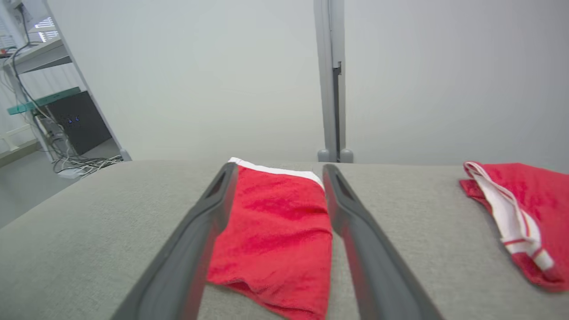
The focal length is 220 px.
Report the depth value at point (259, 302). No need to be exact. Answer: 0.19 m
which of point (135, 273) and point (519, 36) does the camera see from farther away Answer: point (519, 36)
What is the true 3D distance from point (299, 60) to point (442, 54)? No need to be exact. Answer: 0.35 m
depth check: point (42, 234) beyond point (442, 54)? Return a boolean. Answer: false
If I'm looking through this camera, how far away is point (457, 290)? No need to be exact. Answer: 0.18 m
